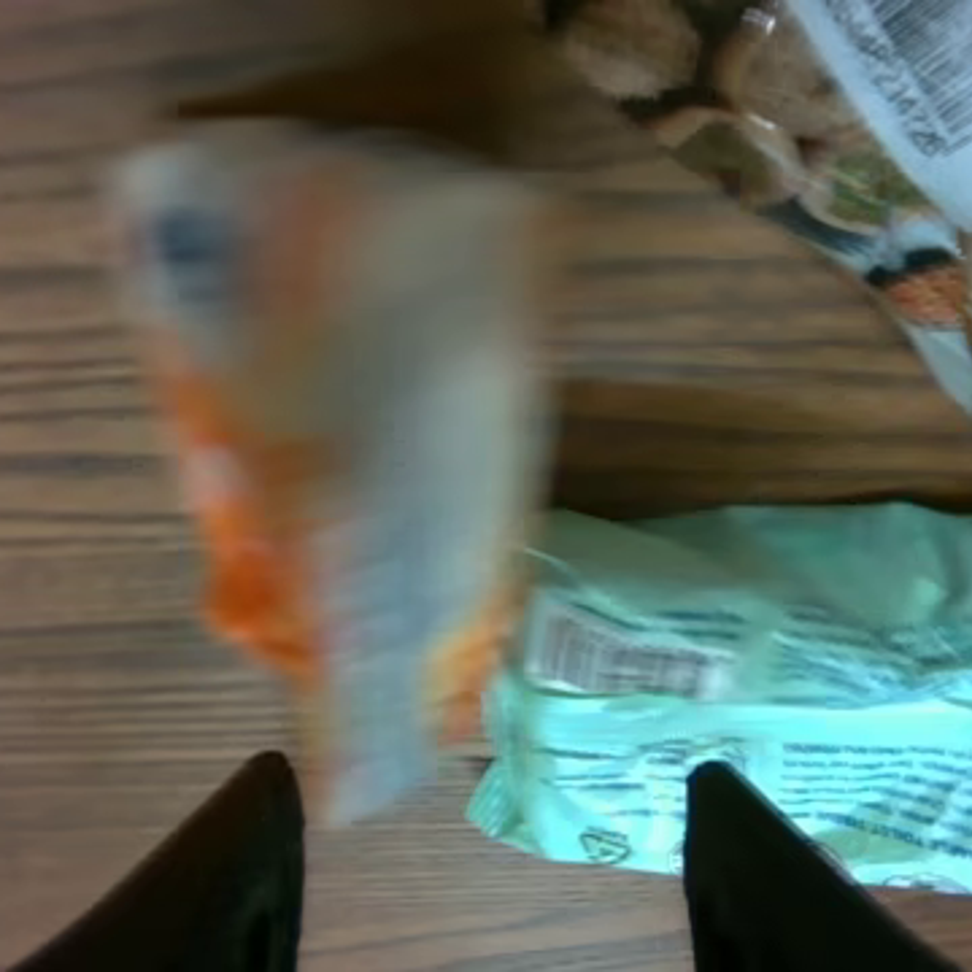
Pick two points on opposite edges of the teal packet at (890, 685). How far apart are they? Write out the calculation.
True span ≈ 6.4 cm
Edges: (882, 884), (899, 507)
Apparent span = √((899 - 882)² + (884 - 507)²) = 377 px
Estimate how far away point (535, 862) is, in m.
0.191
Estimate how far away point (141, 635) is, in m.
0.158
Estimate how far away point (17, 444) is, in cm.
13.8
